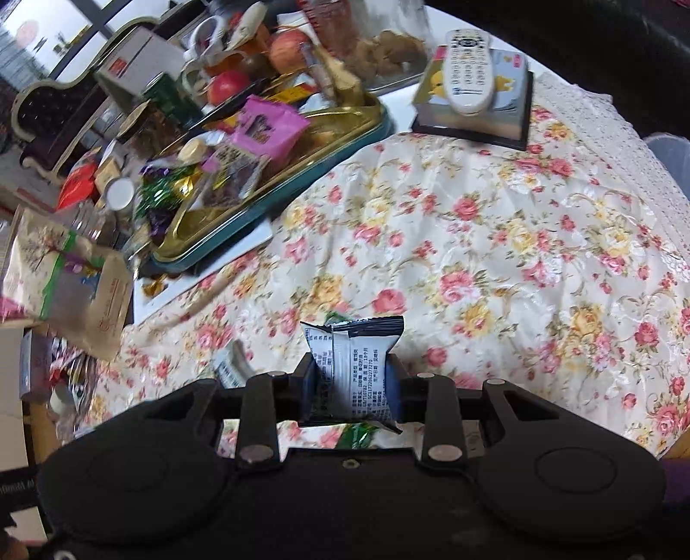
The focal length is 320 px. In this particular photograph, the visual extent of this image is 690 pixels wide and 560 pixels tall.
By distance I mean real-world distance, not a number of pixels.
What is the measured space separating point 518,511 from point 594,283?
0.776 feet

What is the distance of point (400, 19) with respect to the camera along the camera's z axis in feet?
0.895

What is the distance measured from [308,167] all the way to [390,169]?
0.079 metres

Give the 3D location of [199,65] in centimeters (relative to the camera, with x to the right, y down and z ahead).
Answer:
(-29.2, -41.5, 45.6)

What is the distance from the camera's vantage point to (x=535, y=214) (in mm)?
241

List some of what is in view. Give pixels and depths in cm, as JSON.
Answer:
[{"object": "floral tablecloth", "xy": [495, 258], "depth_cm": 24.1}, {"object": "remote", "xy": [469, 69], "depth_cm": 24.4}]

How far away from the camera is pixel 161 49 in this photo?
1.481 feet

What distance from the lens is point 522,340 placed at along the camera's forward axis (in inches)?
8.40

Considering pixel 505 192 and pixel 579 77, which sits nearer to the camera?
pixel 505 192

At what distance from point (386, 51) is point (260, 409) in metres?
0.417

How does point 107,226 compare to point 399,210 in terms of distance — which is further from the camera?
point 107,226

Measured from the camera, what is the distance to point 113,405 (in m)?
0.321

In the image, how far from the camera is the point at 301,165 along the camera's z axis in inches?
11.63

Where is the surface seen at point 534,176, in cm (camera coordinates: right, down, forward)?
(16.4, -9.7, 24.7)

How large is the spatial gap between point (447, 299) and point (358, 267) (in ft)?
0.267

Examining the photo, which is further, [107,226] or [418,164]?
[107,226]

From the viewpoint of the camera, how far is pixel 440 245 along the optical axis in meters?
0.263

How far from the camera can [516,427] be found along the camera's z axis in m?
0.061
